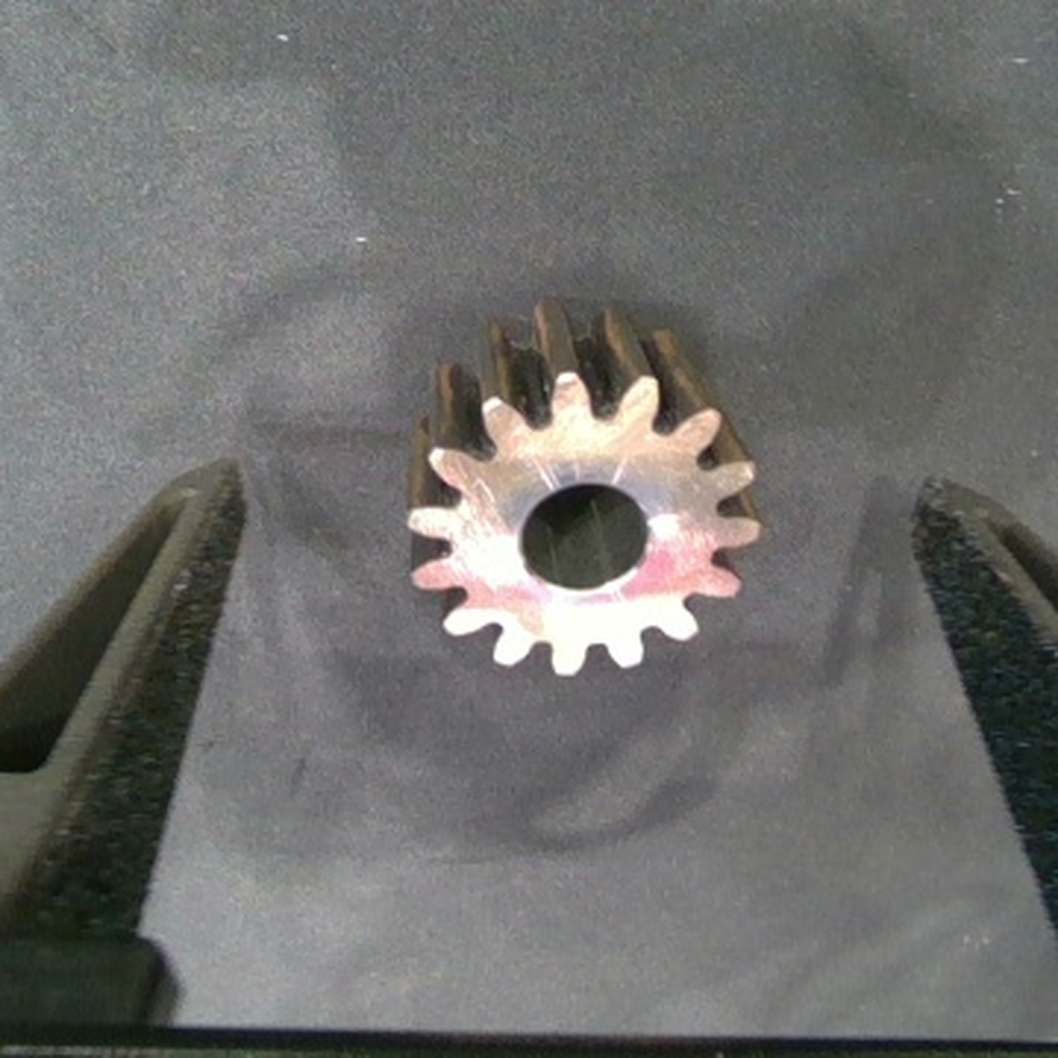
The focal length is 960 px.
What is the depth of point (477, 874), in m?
0.181
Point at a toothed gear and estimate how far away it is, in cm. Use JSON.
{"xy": [589, 424], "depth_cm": 10.3}
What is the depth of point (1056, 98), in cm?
11.1
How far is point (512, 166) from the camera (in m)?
0.111
